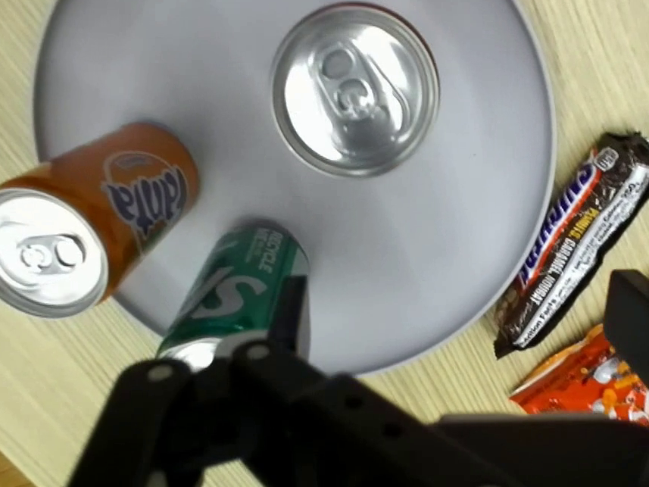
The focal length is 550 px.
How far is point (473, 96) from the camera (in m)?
0.277
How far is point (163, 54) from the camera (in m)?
0.274
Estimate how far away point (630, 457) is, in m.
0.083
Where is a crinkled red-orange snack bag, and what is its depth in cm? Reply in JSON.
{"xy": [582, 381], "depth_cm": 31.4}
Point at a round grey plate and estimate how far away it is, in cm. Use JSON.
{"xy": [165, 32], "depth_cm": 27.0}
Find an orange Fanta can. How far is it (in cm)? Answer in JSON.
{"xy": [67, 224], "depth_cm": 20.1}
